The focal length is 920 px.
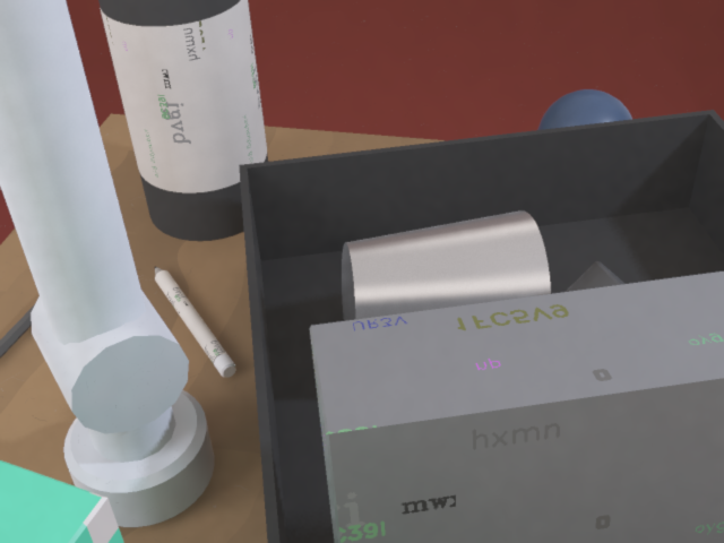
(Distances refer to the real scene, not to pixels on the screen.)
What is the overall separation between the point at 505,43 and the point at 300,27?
1.926 feet

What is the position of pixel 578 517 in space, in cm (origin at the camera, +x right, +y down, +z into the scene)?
(7.3, 8.3, 31.0)

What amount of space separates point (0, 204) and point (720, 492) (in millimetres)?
1945

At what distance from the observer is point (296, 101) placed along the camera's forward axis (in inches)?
90.82

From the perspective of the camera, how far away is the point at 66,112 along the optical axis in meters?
0.323

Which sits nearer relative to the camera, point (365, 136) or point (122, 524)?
point (122, 524)

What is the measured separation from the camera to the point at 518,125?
2.172 meters

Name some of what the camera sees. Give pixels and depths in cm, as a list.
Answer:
- pen (195, 324): 54.5 cm

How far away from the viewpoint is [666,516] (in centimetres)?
31.5

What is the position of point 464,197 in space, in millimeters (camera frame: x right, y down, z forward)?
(66, -48, 590)

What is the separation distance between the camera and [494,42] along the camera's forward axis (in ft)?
8.227

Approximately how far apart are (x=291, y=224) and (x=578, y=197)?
18.9 cm

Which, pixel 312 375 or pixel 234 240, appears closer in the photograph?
pixel 312 375

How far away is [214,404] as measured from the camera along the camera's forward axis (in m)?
0.508

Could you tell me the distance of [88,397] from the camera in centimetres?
38.6

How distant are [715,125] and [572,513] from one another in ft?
1.139

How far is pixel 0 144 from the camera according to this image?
0.325 meters

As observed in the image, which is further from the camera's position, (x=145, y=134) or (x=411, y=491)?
(x=145, y=134)
